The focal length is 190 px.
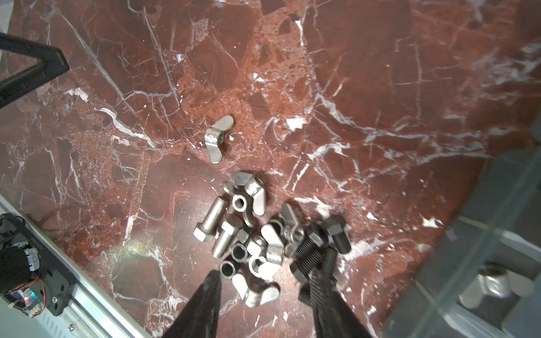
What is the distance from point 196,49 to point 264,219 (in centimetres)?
21.5

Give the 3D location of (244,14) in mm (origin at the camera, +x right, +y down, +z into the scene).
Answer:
(-23, -169, 222)

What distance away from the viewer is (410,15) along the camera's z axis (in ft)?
0.586

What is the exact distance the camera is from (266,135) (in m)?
0.219

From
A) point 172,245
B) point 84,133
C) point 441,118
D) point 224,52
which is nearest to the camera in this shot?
point 441,118

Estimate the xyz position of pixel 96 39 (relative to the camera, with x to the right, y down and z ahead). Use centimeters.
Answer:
(-25.3, -18.2, 28.5)

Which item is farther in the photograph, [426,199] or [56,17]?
[56,17]

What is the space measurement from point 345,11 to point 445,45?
96 mm

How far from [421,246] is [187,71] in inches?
12.48

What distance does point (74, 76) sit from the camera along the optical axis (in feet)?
0.983

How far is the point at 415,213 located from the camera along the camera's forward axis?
0.595ft

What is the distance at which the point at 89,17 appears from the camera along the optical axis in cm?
28.8

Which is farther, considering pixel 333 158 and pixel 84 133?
pixel 84 133

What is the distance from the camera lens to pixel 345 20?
19.4 centimetres

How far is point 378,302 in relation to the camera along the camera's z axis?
0.192 meters

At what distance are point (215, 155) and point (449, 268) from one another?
9.09 inches

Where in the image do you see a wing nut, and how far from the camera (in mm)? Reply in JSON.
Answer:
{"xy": [257, 290], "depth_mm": 217}

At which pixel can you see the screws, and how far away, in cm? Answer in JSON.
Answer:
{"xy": [210, 219], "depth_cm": 22.3}

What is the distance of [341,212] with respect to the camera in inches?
7.85
